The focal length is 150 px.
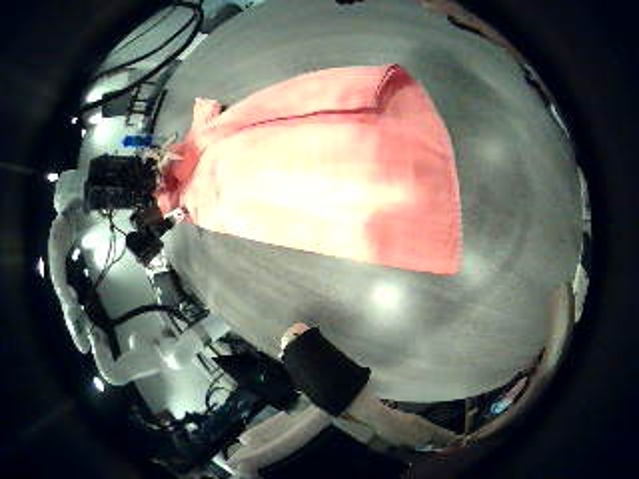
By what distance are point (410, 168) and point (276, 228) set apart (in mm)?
175

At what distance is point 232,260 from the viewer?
27.3 cm

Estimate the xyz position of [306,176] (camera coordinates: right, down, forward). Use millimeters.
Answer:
(-9, -69, 168)

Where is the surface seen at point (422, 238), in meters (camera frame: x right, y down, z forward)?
(0.112, 0.003, 0.135)

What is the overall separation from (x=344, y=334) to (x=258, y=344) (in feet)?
0.842

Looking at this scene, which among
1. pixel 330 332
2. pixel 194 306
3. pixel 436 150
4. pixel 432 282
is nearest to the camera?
pixel 436 150

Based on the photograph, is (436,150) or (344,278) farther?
(344,278)

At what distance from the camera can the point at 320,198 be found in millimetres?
166

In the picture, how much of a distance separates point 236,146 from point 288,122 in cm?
9.8

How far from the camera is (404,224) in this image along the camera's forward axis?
14.0 cm

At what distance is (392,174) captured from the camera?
13.4cm

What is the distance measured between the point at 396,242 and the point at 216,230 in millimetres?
290

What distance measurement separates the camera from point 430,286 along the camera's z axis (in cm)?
13.9

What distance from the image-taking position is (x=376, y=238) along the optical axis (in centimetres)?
15.4

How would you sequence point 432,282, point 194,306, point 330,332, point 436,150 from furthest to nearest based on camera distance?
point 194,306, point 330,332, point 432,282, point 436,150

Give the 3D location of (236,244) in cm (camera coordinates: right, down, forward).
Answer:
(-14.1, 1.6, 25.6)

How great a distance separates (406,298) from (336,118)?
0.223 metres

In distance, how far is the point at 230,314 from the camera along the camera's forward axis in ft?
1.112

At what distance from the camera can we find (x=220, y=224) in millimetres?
256

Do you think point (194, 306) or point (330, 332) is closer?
point (330, 332)

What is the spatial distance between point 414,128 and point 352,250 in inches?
5.83

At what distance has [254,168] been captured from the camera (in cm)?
19.6
